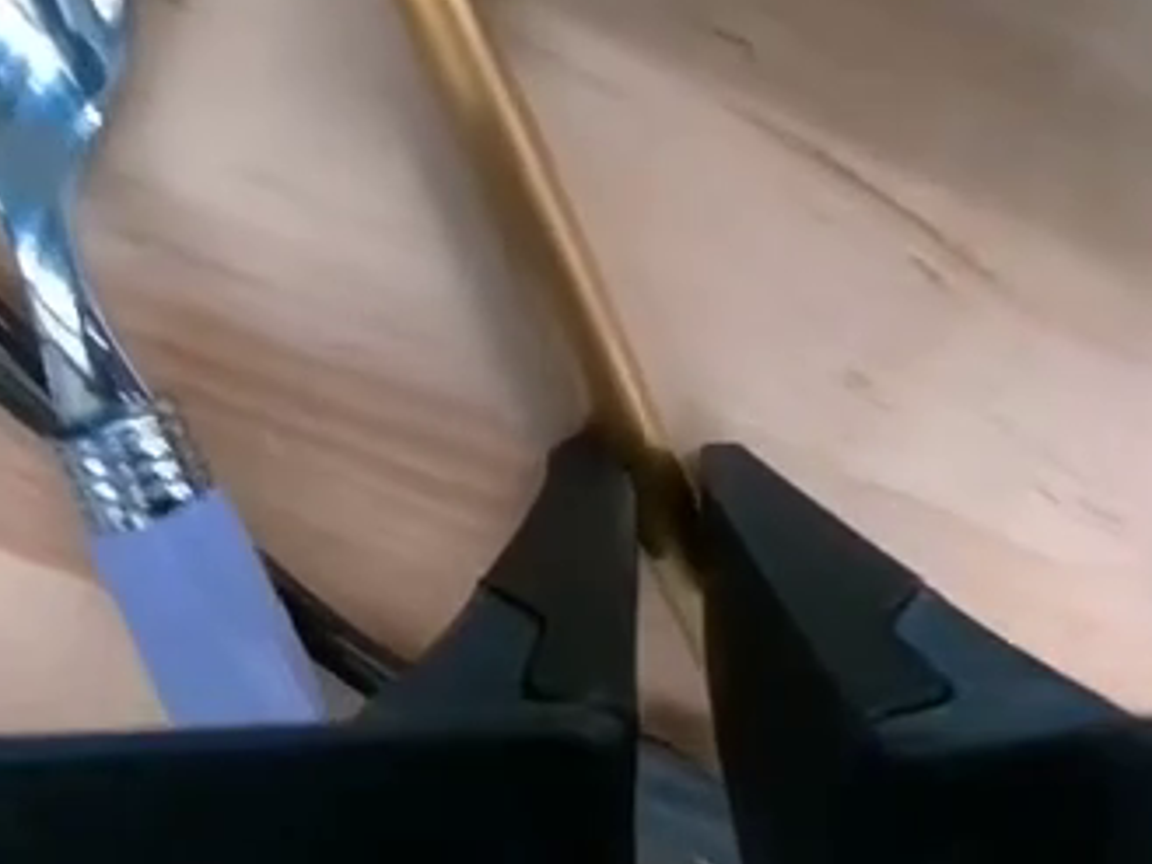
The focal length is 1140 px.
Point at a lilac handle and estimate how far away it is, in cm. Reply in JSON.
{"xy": [183, 571], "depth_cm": 10.4}
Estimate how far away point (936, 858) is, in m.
0.052
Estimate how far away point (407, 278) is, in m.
0.101
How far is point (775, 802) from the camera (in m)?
0.075
